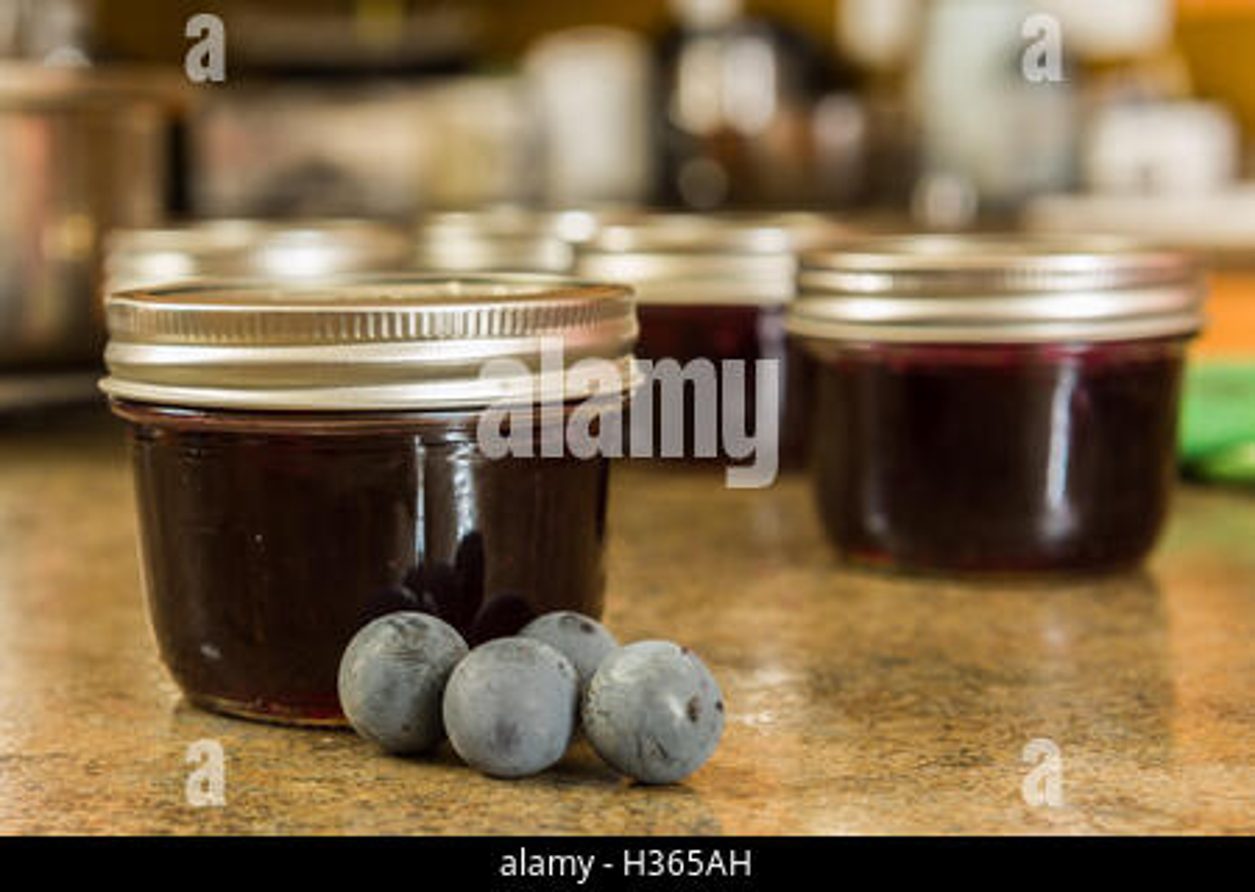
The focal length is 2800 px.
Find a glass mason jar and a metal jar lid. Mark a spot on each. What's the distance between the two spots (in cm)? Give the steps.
Glass mason jar: at (355, 466), depth ~ 37.8 cm
Metal jar lid: at (369, 344), depth ~ 37.8 cm
Gap across the image ~ 1.7 cm
Depth gap = 37.8 - 37.8 = 0.0 cm
Total distance = sqrt(gap across the image**2 + depth gap**2) = sqrt(1.7**2 + 0.0**2) = 1.7 cm
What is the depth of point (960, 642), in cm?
43.5
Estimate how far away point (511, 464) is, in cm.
38.7
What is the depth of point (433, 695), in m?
0.365
